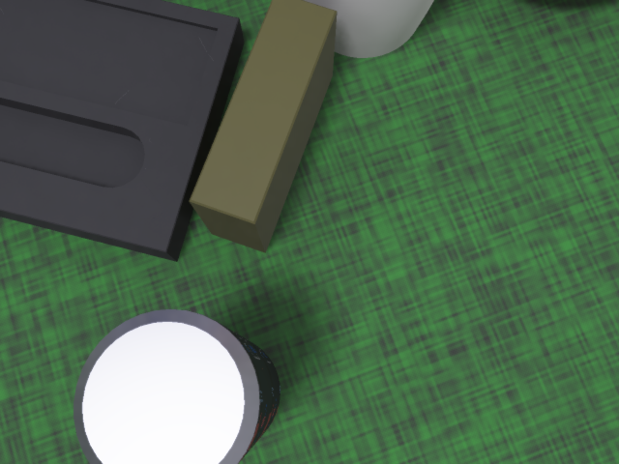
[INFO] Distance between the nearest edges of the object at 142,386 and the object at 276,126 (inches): 1.7
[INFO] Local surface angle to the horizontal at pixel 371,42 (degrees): 83
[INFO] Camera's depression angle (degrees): 77
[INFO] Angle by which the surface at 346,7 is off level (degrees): 86
